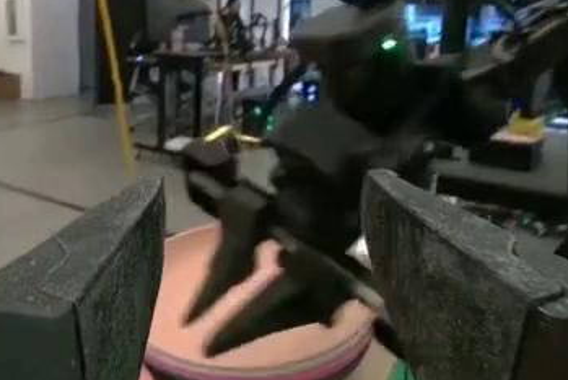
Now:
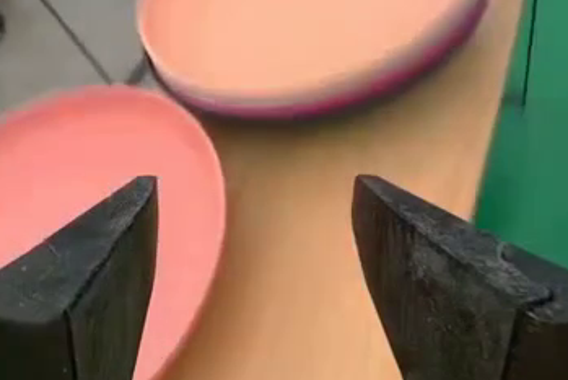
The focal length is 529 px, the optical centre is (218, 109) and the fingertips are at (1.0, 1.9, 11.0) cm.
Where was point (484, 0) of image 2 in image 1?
[357, 352]
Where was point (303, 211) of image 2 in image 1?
out of view
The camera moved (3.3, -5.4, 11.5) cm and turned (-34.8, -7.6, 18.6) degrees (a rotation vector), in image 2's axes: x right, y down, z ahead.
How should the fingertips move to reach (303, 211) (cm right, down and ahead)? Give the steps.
Match in image 1: out of view, so can't triangulate
Depth by eye ≈ 23.2 cm
Right of the camera = (x - centre x) * depth / focal length = (303 - 218) * 23.2 / 529 = 3.7 cm
Down from the camera = (y - centre y) * depth / focal length = (211 - 109) * 23.2 / 529 = 4.5 cm
Offset = (right, down, depth) - fingertips = (3.7, 4.5, 23.2) - (1.0, 1.9, 11.0) = (2.7, 2.6, 12.2) cm
If I closed now, would that point be between the fingertips? no
